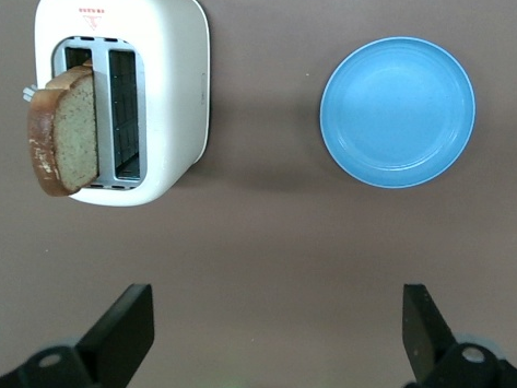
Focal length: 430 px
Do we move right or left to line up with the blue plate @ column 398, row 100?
Right
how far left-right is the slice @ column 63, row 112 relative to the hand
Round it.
Left by 8 inches
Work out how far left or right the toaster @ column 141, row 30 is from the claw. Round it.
Left by 6 inches
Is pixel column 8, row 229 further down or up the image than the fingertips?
Up
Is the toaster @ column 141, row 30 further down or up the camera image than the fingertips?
Up
